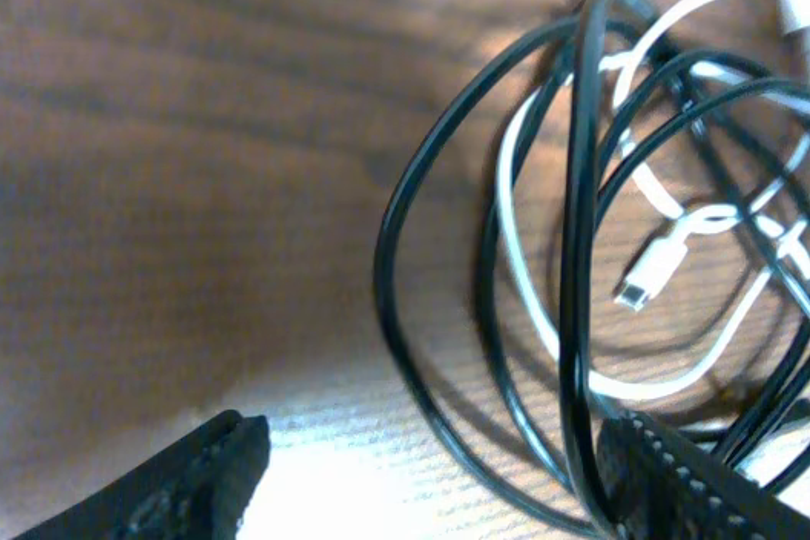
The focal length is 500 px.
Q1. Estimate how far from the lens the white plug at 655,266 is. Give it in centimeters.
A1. 15.3 cm.

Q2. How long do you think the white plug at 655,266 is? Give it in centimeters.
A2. 2.8 cm.

